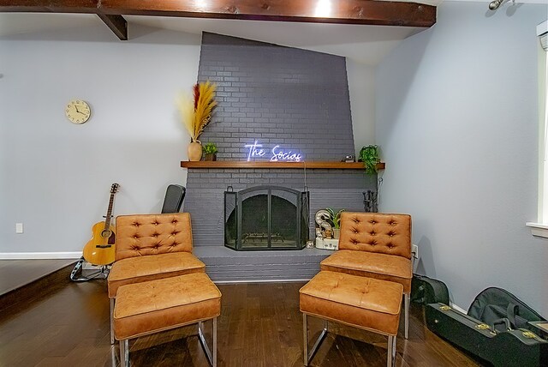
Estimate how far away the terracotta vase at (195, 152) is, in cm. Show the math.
Edge pixels: (194, 141), (194, 161)
True span ≈ 23.6 cm
Apparent span = 161 − 141 = 20 px
Focal length ≈ 300 px
Depth = focal length × true span / apparent span = 300 × 23.6 / 20 = 354.0 cm
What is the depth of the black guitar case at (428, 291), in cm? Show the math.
Edge pixels: (411, 290), (448, 290)
True span ≈ 30.0 cm
Apparent span = 448 − 411 = 37 px
Depth = focal length × true span / apparent span = 300 × 30.0 / 37 = 243.2 cm
